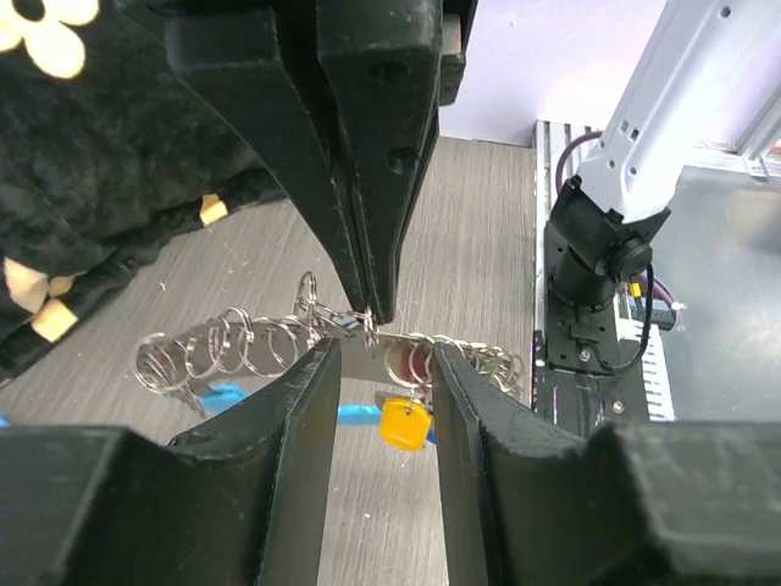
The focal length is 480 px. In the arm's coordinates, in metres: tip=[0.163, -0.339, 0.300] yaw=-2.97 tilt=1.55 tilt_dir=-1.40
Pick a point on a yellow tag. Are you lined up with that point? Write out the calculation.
Yellow tag: pixel (405, 424)
Where the gripper would land if it went straight down: (385, 430)
Gap right in the image ≈ 0.008 m
Gap up in the image ≈ 0.002 m
Image right, in the arm's axes = (cos(yaw), sin(yaw)) = (cos(-2.97), sin(-2.97)) = (-0.985, -0.171)
Image up, in the arm's axes = (-sin(yaw), cos(yaw)) = (0.171, -0.985)
Move = gap right × image right + gap up × image up = 0.008 × (-0.985, -0.171) + 0.002 × (0.171, -0.985) = (-0.008, -0.003) m
Target = tip + move = (0.163, -0.339) + (-0.008, -0.003) = (0.155, -0.342) m
Length of the move = √((-0.008)² + (-0.003)²) = 0.009 m
Lined up (within 0.02 m)? 0.009 < 0.02, so yes
